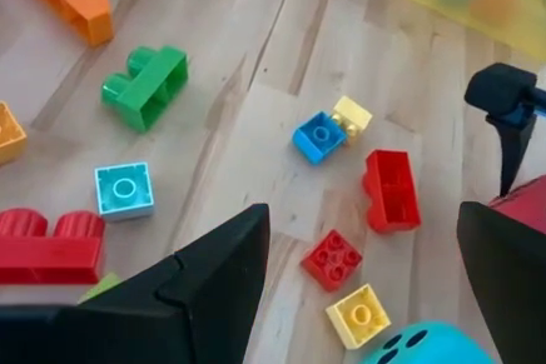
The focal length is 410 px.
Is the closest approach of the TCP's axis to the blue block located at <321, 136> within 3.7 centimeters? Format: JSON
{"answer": false}
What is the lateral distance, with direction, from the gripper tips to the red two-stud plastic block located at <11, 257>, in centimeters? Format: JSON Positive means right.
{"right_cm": -18.5}
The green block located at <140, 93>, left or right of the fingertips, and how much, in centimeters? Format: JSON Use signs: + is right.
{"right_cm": -14.8}
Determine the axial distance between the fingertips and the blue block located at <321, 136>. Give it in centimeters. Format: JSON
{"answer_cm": 23.4}
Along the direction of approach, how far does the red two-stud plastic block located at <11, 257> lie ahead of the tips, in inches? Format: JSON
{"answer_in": 3.5}
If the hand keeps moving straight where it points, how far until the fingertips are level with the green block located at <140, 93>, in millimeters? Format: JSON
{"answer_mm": 189}
